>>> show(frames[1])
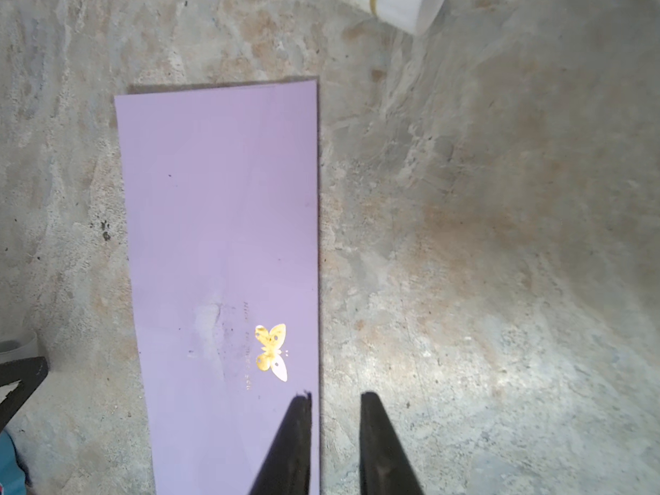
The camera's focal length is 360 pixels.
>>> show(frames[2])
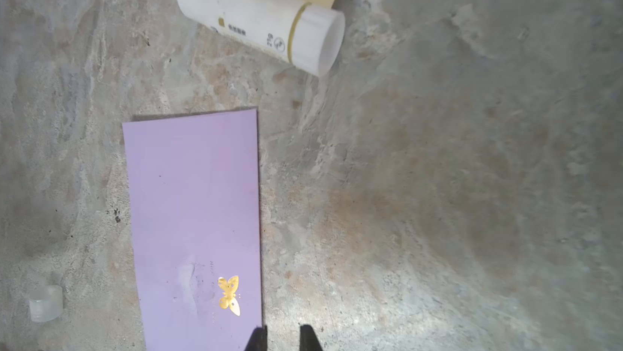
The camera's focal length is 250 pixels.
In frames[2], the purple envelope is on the left.
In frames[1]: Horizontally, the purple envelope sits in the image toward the left.
